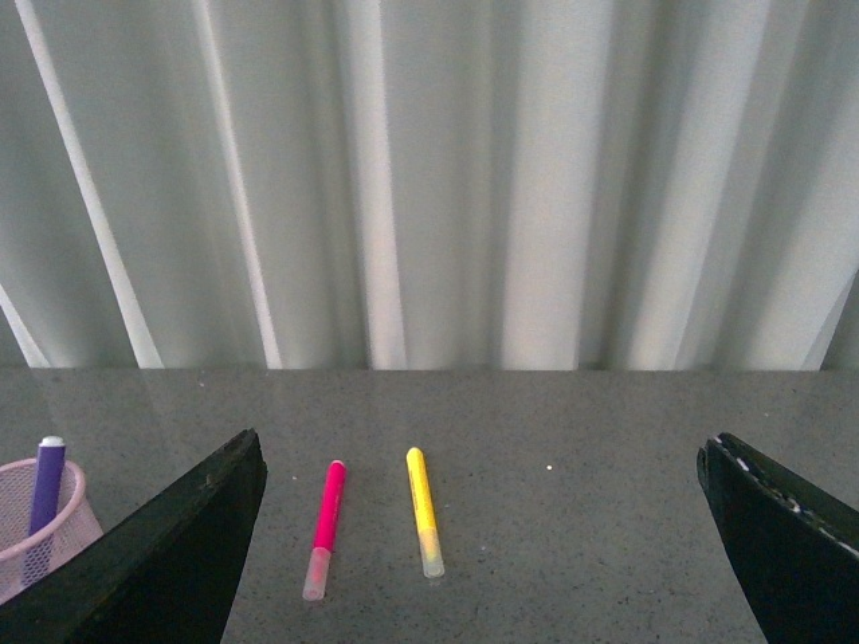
### Must the jaws be moved left so they line up with the pink pen at pixel (326, 529)? Reply YES or NO.
YES

### Compute the displacement from the fingertips to the yellow marker at pixel (424, 517) in the end-effector frame. Use a full sentence.
Using the gripper's own axes, the move from the fingertips to the yellow marker at pixel (424, 517) is 1.4 centimeters to the left, 28.5 centimeters down and 22.7 centimeters forward.

### How much does the wrist need to advance for the fingertips to be even with the pink pen at pixel (326, 529)? Use a full sentence.
The remaining forward travel before the fingers are even with the pink pen at pixel (326, 529) is 21.5 centimeters.

### In the wrist-mounted camera's picture, how far above or below the tool's aim does the pink pen at pixel (326, 529) appear? Use a full sentence.
In the gripper frame, the vertical correction needed to align with the pink pen at pixel (326, 529) is 28.6 centimeters down.

